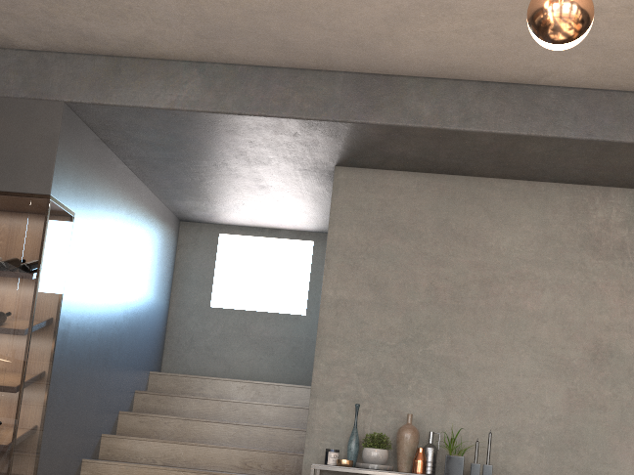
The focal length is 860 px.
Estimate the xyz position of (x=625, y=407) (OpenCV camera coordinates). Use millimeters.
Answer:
(1902, 1033, 5128)

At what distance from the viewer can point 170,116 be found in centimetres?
531

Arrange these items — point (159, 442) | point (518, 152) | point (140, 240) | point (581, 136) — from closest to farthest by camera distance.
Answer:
point (581, 136) → point (518, 152) → point (159, 442) → point (140, 240)

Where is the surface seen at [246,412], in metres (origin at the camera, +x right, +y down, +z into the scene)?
(-0.54, 1.33, 6.50)

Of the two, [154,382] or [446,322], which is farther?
[154,382]

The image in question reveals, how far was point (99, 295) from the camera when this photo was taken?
590 centimetres

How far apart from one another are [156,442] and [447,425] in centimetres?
208

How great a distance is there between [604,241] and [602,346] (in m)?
0.67

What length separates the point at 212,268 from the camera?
7.45 m

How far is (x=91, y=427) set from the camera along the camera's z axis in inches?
230

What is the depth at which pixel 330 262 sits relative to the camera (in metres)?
5.61

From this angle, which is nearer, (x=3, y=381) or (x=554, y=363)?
(x=3, y=381)

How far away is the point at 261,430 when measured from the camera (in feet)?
20.3

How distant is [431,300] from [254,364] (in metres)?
2.23

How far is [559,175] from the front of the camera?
214 inches

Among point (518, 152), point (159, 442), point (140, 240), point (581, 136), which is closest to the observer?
point (581, 136)

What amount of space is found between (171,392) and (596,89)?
3957 mm

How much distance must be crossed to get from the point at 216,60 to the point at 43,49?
3.38 ft

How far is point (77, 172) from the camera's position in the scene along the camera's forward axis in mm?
5502

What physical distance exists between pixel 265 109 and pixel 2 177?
1.56 m

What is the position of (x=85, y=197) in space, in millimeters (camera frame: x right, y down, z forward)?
(-1443, -234, 5629)

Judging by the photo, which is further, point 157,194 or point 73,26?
point 157,194

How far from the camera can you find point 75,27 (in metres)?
5.05
